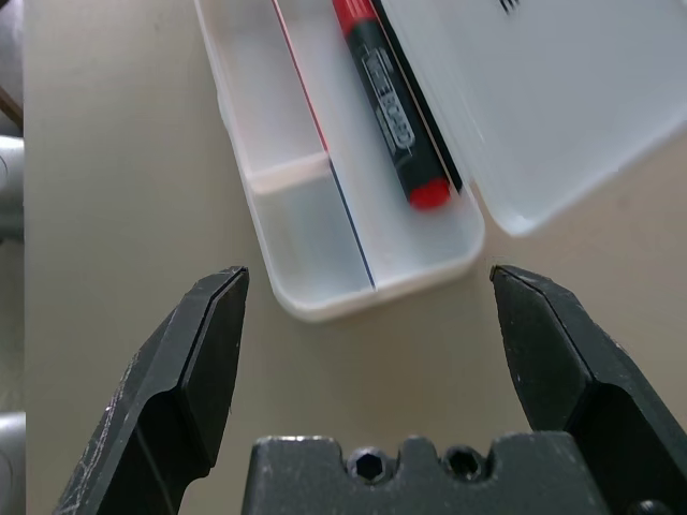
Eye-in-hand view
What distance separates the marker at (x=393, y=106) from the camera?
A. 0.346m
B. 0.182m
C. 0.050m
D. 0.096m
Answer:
B
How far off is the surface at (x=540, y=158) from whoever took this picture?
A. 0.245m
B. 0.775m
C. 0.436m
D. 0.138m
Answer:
D
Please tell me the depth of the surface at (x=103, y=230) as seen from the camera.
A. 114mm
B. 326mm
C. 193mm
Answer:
C
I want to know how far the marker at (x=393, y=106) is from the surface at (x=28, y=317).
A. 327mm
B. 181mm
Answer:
B
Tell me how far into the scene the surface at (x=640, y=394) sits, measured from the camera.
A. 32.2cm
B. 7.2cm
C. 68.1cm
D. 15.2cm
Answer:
B
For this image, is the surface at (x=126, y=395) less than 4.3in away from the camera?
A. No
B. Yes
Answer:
B
